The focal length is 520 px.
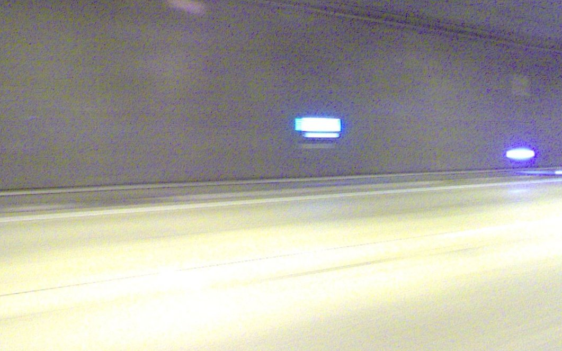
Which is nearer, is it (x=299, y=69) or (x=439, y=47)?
(x=299, y=69)

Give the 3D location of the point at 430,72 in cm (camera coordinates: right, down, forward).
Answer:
(438, -299, 1634)

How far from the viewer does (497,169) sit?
17624 mm

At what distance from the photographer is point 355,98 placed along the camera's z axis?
566 inches

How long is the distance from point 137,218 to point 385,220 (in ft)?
12.5

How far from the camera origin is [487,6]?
15.9 meters

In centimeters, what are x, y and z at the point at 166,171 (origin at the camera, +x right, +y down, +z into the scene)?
(-242, -6, 1084)

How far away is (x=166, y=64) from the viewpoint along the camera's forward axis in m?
10.8

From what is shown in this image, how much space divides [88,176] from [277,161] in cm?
474

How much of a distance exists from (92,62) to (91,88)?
0.50m

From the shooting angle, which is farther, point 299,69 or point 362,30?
point 362,30

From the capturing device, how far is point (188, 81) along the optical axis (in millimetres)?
11084

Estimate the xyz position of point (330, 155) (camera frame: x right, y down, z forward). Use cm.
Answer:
(123, -51, 1389)

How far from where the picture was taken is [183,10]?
428 inches

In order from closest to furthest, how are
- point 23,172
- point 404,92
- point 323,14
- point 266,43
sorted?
point 23,172 < point 266,43 < point 323,14 < point 404,92

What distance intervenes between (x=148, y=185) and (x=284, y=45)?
4810 mm

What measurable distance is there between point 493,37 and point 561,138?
5.49 meters

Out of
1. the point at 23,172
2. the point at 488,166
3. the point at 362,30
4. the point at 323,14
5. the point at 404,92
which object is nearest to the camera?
the point at 23,172

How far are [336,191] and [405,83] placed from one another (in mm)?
5449

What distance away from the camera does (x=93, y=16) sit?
9.55 m

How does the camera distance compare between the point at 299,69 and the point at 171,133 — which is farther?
the point at 299,69

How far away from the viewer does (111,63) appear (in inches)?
390

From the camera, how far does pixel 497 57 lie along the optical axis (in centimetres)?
1853
